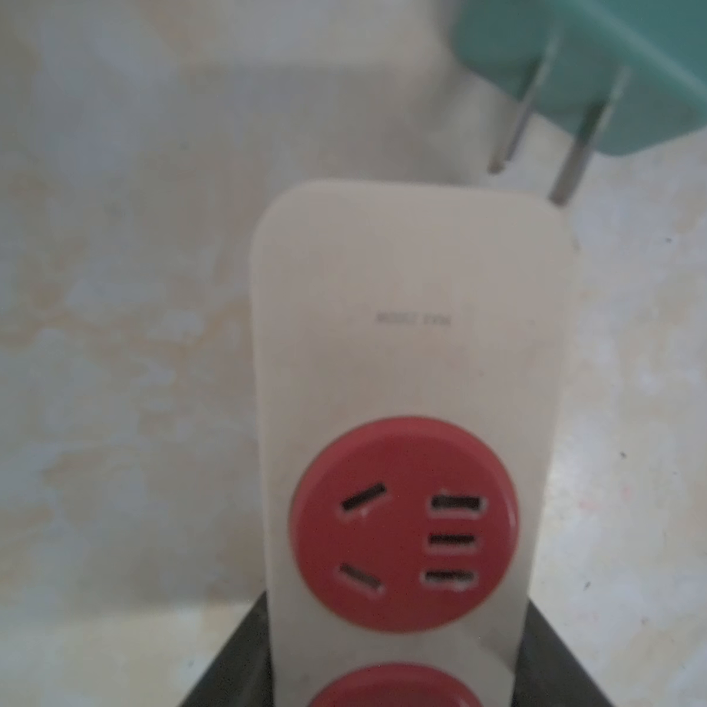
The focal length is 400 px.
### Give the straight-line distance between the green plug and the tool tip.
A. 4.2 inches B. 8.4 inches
A. 4.2 inches

